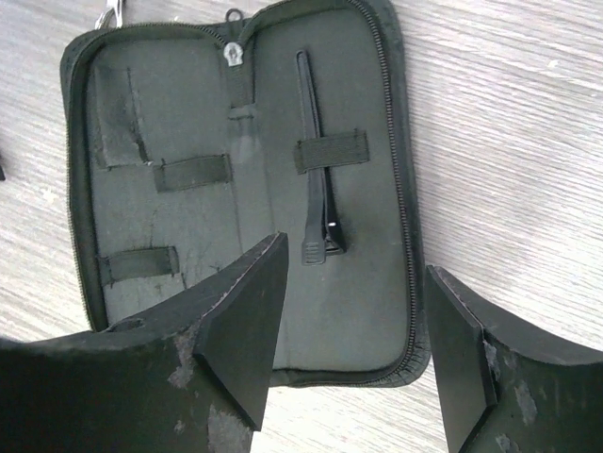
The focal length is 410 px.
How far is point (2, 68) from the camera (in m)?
0.271
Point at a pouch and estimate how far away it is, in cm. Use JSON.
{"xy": [238, 125], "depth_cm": 23.4}
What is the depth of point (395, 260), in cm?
21.7
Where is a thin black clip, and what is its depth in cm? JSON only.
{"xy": [325, 243], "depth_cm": 22.1}
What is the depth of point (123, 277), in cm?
23.4
